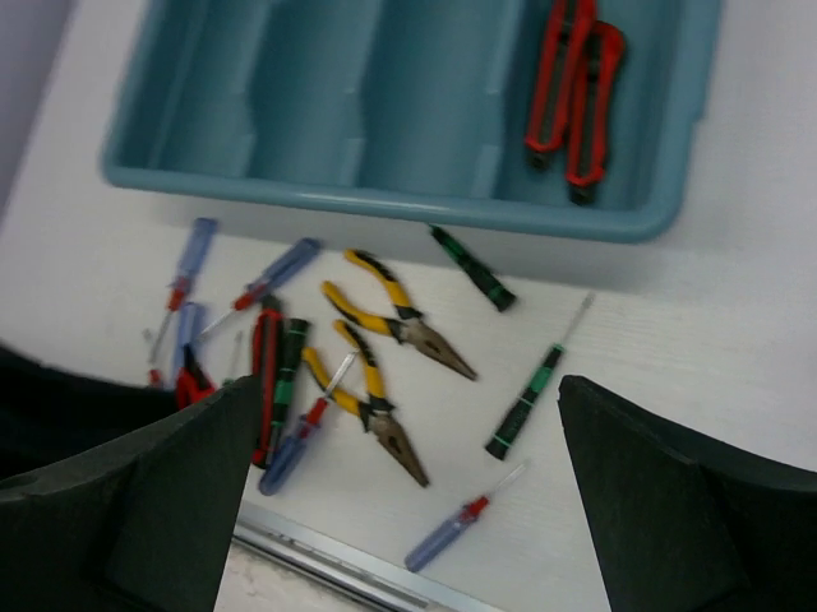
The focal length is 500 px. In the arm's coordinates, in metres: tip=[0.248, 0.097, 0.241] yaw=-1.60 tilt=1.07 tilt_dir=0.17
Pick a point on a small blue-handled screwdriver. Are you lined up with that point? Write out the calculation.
Small blue-handled screwdriver: pixel (447, 534)
Spot straight below the gripper: (524, 400)
Gap right in the picture ~ -0.063 m
Gap up in the picture ~ -0.100 m
Picture right, in the arm's axes = (cos(yaw), sin(yaw)) = (cos(-1.60), sin(-1.60)) = (-0.029, -1.000)
Picture up, in the arm's axes = (-sin(yaw), cos(yaw)) = (1.000, -0.029)
Move = gap right * picture right + gap up * picture up = -0.063 * (-0.029, -1.000) + (-0.100) * (1.000, -0.029) = (-0.098, 0.066) m
New position = tip + move = (0.248, 0.097) + (-0.098, 0.066) = (0.150, 0.163) m
Distance to move = sqrt((-0.098)**2 + 0.066**2) = 0.118 m
Lined up (within 0.02 m)? 0.118 >= 0.02, so no
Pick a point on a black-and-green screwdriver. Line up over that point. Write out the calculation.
Black-and-green screwdriver: pixel (515, 420)
Spot straight below the gripper: (524, 400)
Gap right in the picture ~ -0.008 m
Gap up in the picture ~ -0.014 m
Picture right, in the arm's axes = (cos(yaw), sin(yaw)) = (cos(-1.60), sin(-1.60)) = (-0.029, -1.000)
Picture up, in the arm's axes = (-sin(yaw), cos(yaw)) = (1.000, -0.029)
Move = gap right * picture right + gap up * picture up = -0.008 * (-0.029, -1.000) + (-0.014) * (1.000, -0.029) = (-0.014, 0.008) m
New position = tip + move = (0.248, 0.097) + (-0.014, 0.008) = (0.234, 0.105) m
Distance to move = sqrt((-0.014)**2 + 0.008**2) = 0.016 m
Lined up before moving (within 0.02 m)? 0.016 < 0.02, so yes
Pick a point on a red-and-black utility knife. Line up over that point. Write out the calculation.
Red-and-black utility knife: pixel (605, 43)
Spot straight below the gripper: (524, 400)
Gap right in the picture ~ 0.079 m
Gap up in the picture ~ 0.273 m
Picture right, in the arm's axes = (cos(yaw), sin(yaw)) = (cos(-1.60), sin(-1.60)) = (-0.029, -1.000)
Picture up, in the arm's axes = (-sin(yaw), cos(yaw)) = (1.000, -0.029)
Move = gap right * picture right + gap up * picture up = 0.079 * (-0.029, -1.000) + 0.273 * (1.000, -0.029) = (0.271, -0.087) m
New position = tip + move = (0.248, 0.097) + (0.271, -0.087) = (0.519, 0.010) m
Distance to move = sqrt(0.271**2 + (-0.087)**2) = 0.285 m
Lined up before moving (within 0.02 m)? 0.285 >= 0.02, so no
